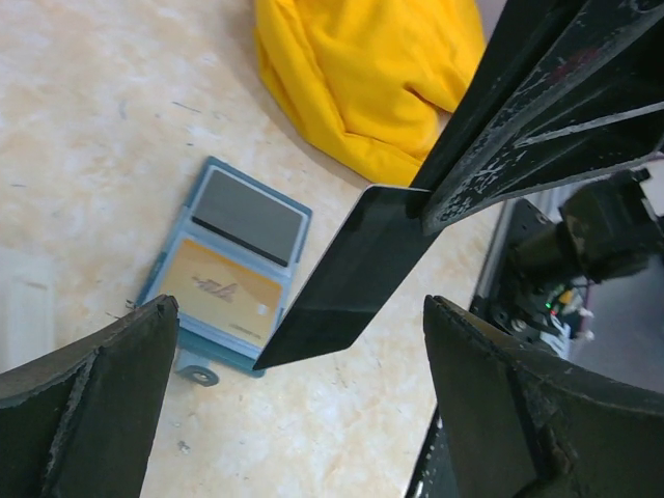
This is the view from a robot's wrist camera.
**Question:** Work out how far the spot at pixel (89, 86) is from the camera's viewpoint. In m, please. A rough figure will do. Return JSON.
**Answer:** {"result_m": 0.34}

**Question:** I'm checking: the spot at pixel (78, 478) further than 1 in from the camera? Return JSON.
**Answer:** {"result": true}

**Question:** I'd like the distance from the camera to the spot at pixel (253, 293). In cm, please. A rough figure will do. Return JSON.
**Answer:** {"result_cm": 34}

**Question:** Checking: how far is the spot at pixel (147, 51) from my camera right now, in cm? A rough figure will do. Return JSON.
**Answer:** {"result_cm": 38}

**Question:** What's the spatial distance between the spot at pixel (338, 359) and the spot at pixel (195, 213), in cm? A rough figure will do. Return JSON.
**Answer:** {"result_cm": 16}

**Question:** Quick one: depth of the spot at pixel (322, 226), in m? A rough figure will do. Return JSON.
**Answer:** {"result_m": 0.41}

